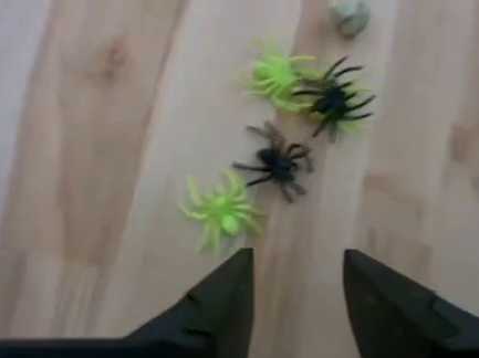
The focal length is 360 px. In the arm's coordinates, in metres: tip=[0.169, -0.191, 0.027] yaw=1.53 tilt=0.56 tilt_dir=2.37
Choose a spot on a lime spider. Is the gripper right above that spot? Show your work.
Lime spider: at (222, 212)
Spot straight below the gripper: (262, 255)
Offset right in the picture ≈ -0.016 m
Offset up in the picture ≈ 0.017 m
Picture right, in the arm's axes = (cos(yaw), sin(yaw)) = (cos(1.53), sin(1.53)) = (0.041, 0.999)
Picture up, in the arm's axes = (-sin(yaw), cos(yaw)) = (-0.999, 0.041)
Move = offset right × picture right + offset up × picture up = -0.016 × (0.041, 0.999) + 0.017 × (-0.999, 0.041) = (-0.018, -0.015) m
Target = tip + move = (0.169, -0.191) + (-0.018, -0.015) = (0.151, -0.206) m
Distance to move = √((-0.018)² + (-0.015)²) = 0.023 m
Lined up (within 0.02 m)? 0.023 ≥ 0.02, so no
